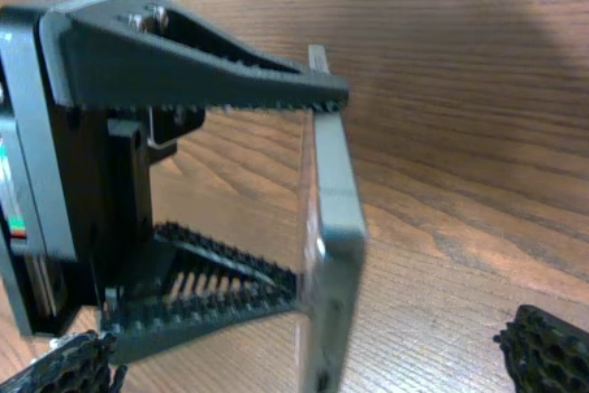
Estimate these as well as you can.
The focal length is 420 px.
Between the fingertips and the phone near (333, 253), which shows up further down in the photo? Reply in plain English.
The fingertips are further down in the photo.
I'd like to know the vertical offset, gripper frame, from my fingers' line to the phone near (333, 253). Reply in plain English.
0.035m up.
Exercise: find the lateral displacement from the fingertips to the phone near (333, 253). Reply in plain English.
Probably 0.007m right.
